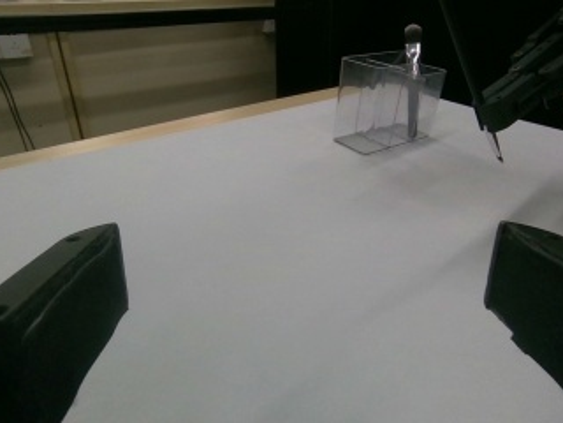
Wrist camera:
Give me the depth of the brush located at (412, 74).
0.432 m.
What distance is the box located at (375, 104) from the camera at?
0.423 m.
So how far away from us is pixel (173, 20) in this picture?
1.111 m.
